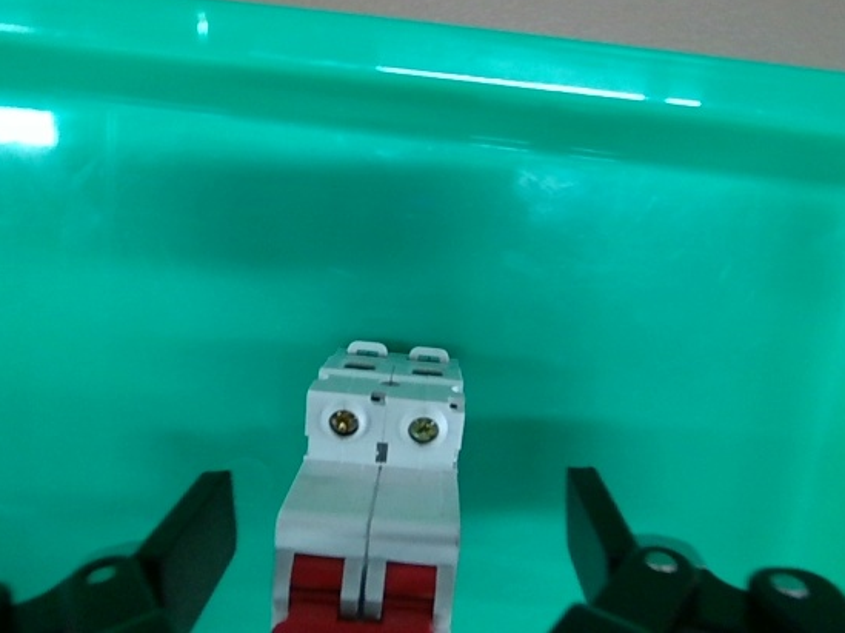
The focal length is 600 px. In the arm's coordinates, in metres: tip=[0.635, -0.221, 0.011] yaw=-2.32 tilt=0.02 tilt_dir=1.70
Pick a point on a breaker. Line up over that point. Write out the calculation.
Breaker: pixel (368, 518)
Spot straight below the gripper: (400, 482)
Error right in the image ≈ -0.004 m
Error up in the image ≈ 0.014 m (as if seen from straight overhead; perspective puts the point's pixel below the landing spot)
Image right, in the arm's axes = (cos(yaw), sin(yaw)) = (cos(-2.32), sin(-2.32)) = (-0.681, -0.732)
Image up, in the arm's axes = (-sin(yaw), cos(yaw)) = (0.732, -0.681)
Move = error right × image right + error up × image up = -0.004 × (-0.681, -0.732) + 0.014 × (0.732, -0.681) = (0.013, -0.007) m
Target = tip + move = (0.635, -0.221) + (0.013, -0.007) = (0.648, -0.228) m
Distance to move = √(0.013² + (-0.007)²) = 0.015 m
Lined up already (within 0.02 m)? 0.015 < 0.02, so yes
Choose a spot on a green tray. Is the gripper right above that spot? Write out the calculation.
Green tray: pixel (662, 251)
Spot straight below the gripper: (400, 482)
Error right in the image ≈ 0.075 m
Error up in the image ≈ 0.062 m
Image right, in the arm's axes = (cos(yaw), sin(yaw)) = (cos(-2.32), sin(-2.32)) = (-0.681, -0.732)
Image up, in the arm's axes = (-sin(yaw), cos(yaw)) = (0.732, -0.681)
Move = error right × image right + error up × image up = 0.075 × (-0.681, -0.732) + 0.062 × (0.732, -0.681) = (-0.006, -0.097) m
Target = tip + move = (0.635, -0.221) + (-0.006, -0.097) = (0.629, -0.318) m
Distance to move = √((-0.006)² + (-0.097)²) = 0.097 m
Lined up (within 0.02 m)? 0.097 ≥ 0.02, so no
